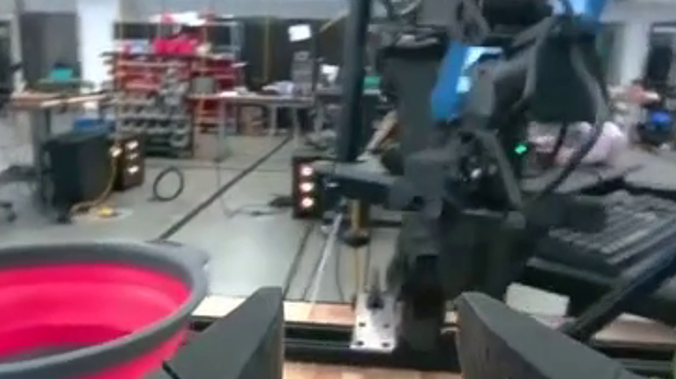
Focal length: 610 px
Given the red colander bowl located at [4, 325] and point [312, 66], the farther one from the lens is point [312, 66].
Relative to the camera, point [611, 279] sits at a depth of 83.5 centimeters.
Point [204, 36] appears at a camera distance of 515.4 centimeters.
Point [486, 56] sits 55.6 centimeters from the camera.
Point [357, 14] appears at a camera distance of 118.5 centimeters.
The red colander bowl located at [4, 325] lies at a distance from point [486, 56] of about 44.6 centimeters.
